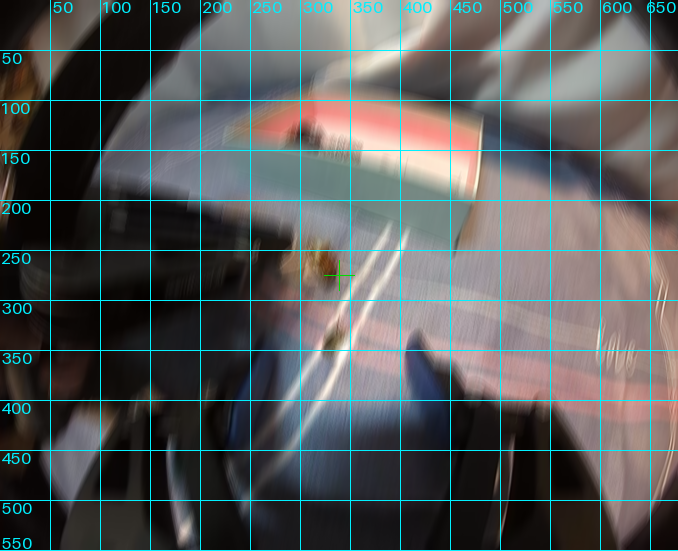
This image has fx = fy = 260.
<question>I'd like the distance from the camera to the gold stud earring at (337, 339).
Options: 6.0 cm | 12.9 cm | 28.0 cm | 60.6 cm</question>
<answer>12.9 cm</answer>
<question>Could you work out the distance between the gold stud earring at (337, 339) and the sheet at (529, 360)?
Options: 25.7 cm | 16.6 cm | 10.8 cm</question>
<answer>10.8 cm</answer>
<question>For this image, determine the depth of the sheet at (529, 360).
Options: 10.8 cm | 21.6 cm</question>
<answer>10.8 cm</answer>
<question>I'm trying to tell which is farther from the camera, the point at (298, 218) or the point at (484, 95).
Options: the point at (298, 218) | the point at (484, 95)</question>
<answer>the point at (484, 95)</answer>
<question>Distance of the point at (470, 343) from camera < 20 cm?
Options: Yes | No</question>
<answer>Yes</answer>
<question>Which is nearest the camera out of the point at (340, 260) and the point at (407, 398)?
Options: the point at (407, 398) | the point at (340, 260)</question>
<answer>the point at (407, 398)</answer>
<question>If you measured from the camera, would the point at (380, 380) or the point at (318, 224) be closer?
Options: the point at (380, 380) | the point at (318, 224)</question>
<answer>the point at (380, 380)</answer>
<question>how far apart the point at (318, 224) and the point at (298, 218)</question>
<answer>1.5 cm</answer>
